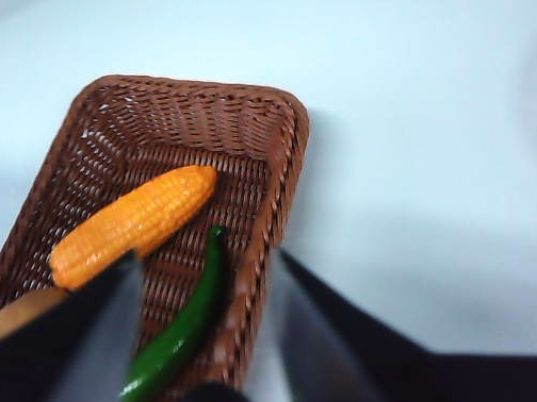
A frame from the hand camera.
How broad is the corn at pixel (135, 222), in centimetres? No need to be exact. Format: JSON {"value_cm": 4}
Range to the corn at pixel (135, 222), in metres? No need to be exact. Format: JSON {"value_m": 0.33}
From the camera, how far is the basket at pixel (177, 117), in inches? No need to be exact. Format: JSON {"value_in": 15}
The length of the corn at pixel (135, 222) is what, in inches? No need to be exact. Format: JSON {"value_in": 5}
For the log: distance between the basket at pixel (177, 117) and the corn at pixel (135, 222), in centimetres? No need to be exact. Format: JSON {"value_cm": 10}
